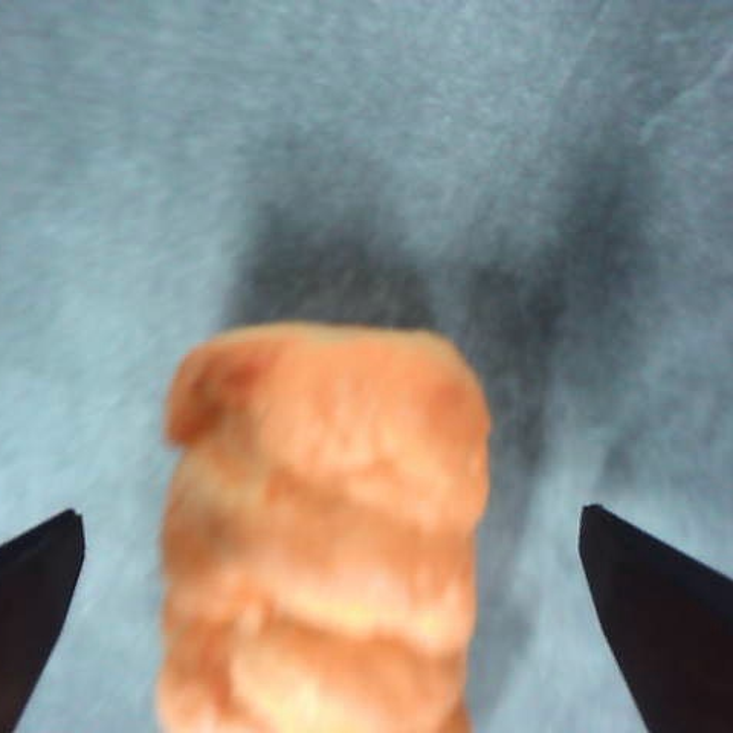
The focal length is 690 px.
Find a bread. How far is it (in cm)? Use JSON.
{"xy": [327, 535], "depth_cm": 10.0}
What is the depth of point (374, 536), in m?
0.100
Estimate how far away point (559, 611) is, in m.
0.147
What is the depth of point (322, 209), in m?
0.140
